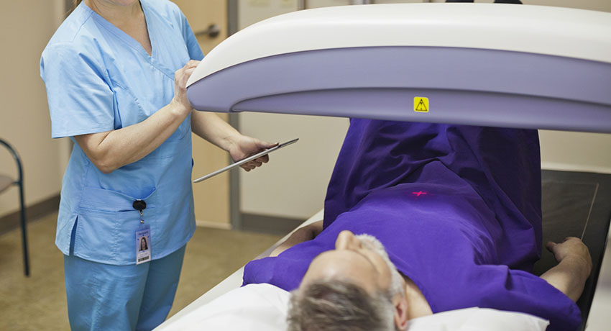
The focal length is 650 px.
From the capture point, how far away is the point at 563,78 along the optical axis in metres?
1.00

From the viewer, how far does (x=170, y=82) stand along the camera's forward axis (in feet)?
4.99

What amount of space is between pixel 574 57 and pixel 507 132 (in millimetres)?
595

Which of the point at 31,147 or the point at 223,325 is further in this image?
the point at 31,147

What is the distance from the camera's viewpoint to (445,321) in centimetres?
104

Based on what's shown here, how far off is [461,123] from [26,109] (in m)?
2.93

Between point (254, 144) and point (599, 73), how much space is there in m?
0.82

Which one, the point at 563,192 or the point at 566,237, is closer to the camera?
the point at 566,237

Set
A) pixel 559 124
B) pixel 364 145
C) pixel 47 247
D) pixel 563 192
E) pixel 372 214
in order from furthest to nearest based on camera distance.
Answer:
pixel 47 247 → pixel 563 192 → pixel 364 145 → pixel 372 214 → pixel 559 124

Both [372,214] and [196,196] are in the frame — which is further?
[196,196]

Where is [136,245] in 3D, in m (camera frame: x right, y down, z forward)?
(-0.38, 0.18, 1.47)

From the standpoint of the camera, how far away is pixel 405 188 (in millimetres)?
1425

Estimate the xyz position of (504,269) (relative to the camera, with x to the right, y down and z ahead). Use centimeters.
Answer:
(34, 18, 112)

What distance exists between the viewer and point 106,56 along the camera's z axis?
1407mm

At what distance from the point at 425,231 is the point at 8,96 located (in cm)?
279

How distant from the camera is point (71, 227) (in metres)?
1.46

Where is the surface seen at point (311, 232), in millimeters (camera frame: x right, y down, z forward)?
(15, 164, 1585)

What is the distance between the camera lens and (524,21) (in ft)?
3.39

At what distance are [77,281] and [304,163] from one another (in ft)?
6.27

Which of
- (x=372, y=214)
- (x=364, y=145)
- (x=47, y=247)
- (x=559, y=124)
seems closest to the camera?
(x=559, y=124)

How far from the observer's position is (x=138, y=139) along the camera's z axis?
4.45 feet

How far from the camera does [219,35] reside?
3.27m

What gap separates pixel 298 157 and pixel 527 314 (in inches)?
90.4
